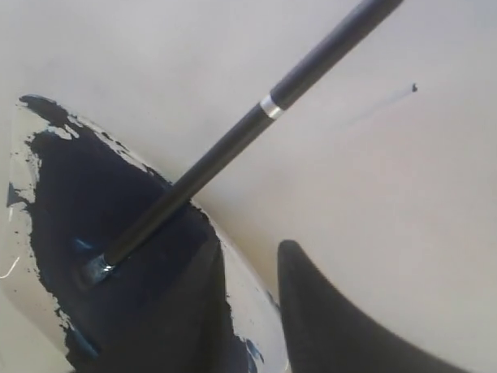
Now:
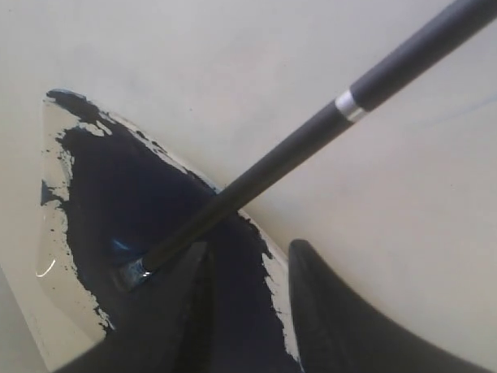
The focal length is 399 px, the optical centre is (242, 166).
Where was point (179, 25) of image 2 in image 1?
[140, 42]
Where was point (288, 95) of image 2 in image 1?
[230, 101]
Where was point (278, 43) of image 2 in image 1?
[222, 58]
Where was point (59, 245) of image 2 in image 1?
[23, 248]
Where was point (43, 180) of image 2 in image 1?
[10, 182]
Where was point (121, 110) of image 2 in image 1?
[86, 113]
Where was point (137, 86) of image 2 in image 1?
[103, 94]
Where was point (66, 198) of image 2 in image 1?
[32, 200]
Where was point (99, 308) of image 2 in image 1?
[60, 310]
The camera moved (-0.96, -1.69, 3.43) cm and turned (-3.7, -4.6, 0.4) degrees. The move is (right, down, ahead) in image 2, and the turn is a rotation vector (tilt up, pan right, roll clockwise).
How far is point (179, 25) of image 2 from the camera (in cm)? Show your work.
Same point in image 1: (140, 42)
Lens distortion: small
Without the rotation = (140, 42) rotated by (3.7, 4.6, -0.4) degrees = (171, 16)
Shift in y = 16 − 25 = -9 px, too small to triangulate
Depth ≈ 19.5 cm
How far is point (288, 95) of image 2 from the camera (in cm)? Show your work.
Same point in image 1: (230, 101)
Lens distortion: small
Without the rotation = (230, 101) rotated by (3.7, 4.6, -0.4) degrees = (262, 74)
Shift in x = 262 − 288 = -26 px
Pixels from centre = 262 − 242 = 20 px
Depth = (focal length × move right − pixels from centre × move ahead) / shift = (399 × (-0.96) − 20 × 3.43) / (-26) = (-383.04 − 68.6) / (-26) = -451.64 / (-26) = 17.4 cm
